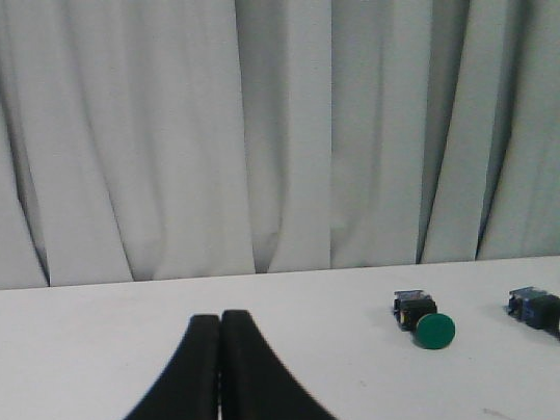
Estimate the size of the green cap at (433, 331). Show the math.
Real span ~ 3.7 cm
Endpoints: (416, 331), (454, 331)
Span in the image = 454 - 416 = 38 px
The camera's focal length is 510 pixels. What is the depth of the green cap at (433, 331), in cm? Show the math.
Distance = focal length * real span / span in the image = 510 * 3.7 / 38 = 49.7 cm
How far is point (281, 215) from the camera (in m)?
0.66
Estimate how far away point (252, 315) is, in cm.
59.5
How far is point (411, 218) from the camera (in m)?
0.68
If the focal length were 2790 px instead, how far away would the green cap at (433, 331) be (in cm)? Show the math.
Distance = focal length * real span / span in the image = 2790 * 3.7 / 38 = 271.7 cm
